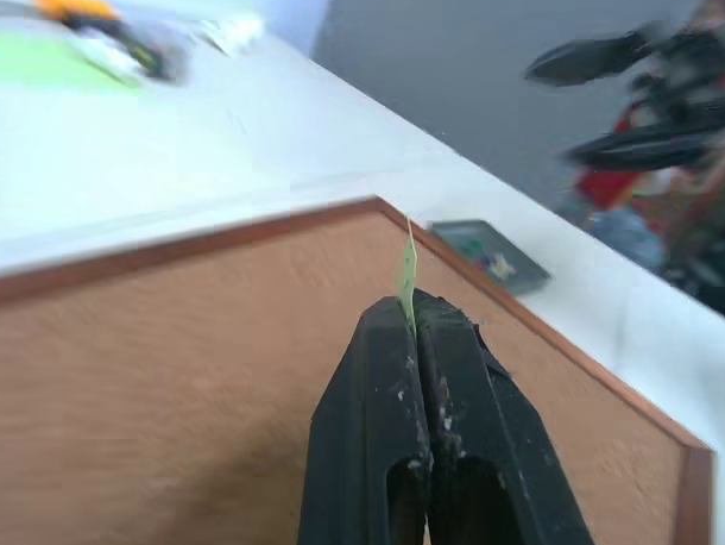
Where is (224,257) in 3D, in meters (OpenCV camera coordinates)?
(-0.077, -0.008, 0.259)

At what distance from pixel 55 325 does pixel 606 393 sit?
31.2 cm

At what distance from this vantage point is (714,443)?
32.8cm

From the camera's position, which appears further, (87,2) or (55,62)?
(87,2)

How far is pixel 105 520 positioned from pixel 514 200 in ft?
1.836

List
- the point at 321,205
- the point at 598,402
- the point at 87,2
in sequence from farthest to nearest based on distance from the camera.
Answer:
the point at 87,2
the point at 321,205
the point at 598,402

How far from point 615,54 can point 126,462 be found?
34.4 centimetres

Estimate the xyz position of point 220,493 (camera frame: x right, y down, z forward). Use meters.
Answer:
(-0.049, 0.076, 0.158)

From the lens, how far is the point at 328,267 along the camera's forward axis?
291 millimetres

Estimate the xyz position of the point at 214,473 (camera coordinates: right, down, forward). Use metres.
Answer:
(-0.052, 0.071, 0.163)

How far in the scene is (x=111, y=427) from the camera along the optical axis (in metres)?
0.161

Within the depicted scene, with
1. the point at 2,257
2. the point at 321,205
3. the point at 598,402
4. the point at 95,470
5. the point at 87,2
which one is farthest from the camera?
the point at 87,2

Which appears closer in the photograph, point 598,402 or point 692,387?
point 598,402

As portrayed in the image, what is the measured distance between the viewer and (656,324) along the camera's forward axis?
0.462 meters

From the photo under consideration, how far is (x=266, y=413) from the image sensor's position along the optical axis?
190 mm

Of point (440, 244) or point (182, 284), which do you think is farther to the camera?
point (440, 244)

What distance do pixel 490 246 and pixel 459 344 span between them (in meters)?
0.370

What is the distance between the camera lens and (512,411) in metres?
0.064

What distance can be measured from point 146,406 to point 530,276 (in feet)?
1.091

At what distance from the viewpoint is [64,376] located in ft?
0.554

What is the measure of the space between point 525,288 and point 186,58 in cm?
43.9

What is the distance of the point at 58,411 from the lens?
0.519 feet

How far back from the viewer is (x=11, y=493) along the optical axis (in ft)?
0.444
